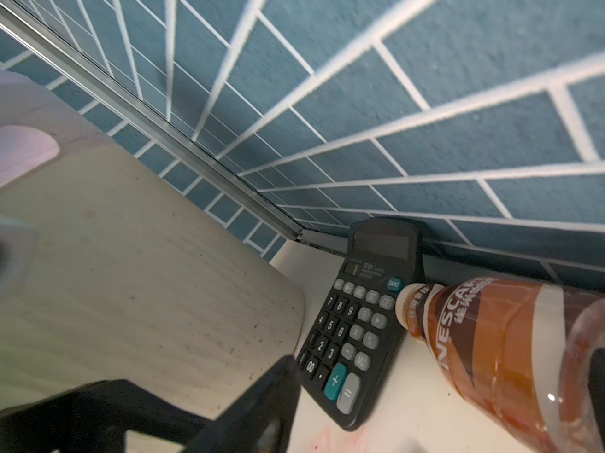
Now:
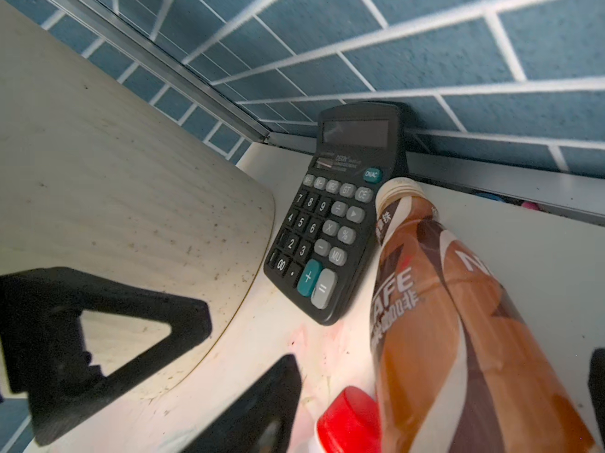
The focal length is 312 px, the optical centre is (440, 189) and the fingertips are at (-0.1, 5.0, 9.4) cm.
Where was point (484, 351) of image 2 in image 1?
out of view
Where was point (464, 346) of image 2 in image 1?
out of view
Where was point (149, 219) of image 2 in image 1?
[205, 323]
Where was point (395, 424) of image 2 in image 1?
out of view
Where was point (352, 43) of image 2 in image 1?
[380, 181]
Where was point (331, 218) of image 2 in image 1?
[357, 323]
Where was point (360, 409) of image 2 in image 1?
out of view
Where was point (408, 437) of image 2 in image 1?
out of view
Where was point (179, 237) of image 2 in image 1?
[225, 338]
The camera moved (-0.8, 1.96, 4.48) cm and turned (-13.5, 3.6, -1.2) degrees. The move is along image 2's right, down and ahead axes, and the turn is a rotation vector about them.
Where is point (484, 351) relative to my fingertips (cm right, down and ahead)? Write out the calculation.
In image 1: out of view, so can't triangulate
Depth by eye ≈ 8.8 cm
Right of the camera ≈ 1.2 cm
Down from the camera ≈ 4.3 cm
From the fingertips = (right, down, depth) - fingertips = (1.2, 4.3, 8.8) - (-0.1, 5.0, 9.4) = (1.3, -0.7, -0.6) cm
Between the fingers? yes
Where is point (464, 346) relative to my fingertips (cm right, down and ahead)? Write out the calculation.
In image 1: out of view, so can't triangulate
Depth by eye ≈ 8.9 cm
Right of the camera ≈ 0.7 cm
Down from the camera ≈ 4.2 cm
From the fingertips = (right, down, depth) - fingertips = (0.7, 4.2, 8.9) - (-0.1, 5.0, 9.4) = (0.8, -0.8, -0.5) cm
Between the fingers? yes
